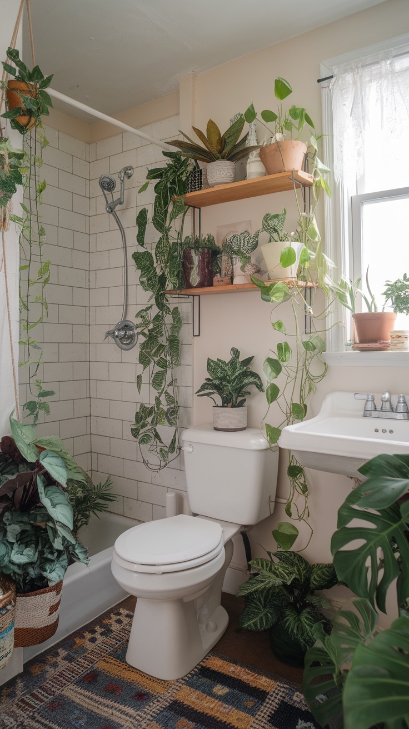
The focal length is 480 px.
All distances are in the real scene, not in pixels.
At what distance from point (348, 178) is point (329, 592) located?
5.75 feet

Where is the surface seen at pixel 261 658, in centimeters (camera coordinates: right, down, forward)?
(22, 113, 183)

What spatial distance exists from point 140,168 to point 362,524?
86.6 inches

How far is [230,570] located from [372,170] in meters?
1.95

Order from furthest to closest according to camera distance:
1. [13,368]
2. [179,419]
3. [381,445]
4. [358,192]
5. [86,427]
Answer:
[86,427], [179,419], [358,192], [13,368], [381,445]

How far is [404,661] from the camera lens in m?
0.83

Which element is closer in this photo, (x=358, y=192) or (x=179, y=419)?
(x=358, y=192)

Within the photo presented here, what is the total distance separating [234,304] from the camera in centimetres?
232

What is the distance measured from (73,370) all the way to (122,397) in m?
0.36

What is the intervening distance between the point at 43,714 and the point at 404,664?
4.25 ft

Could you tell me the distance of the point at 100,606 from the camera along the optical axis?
2.15 meters

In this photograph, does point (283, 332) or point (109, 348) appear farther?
point (109, 348)

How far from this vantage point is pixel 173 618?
1.73 meters

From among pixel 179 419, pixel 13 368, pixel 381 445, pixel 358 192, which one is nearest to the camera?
pixel 381 445

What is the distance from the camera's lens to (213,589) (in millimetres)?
2010

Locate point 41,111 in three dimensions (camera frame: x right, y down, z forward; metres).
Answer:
(-0.59, -0.91, 1.71)

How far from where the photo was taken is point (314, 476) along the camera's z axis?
2.06 metres

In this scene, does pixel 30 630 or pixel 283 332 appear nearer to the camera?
pixel 30 630

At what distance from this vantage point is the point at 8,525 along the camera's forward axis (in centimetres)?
155

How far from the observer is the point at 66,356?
9.41 ft

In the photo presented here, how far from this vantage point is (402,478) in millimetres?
1094

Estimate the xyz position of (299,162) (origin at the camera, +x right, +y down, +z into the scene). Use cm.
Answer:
(39, -83, 196)

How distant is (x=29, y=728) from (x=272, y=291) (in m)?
1.67
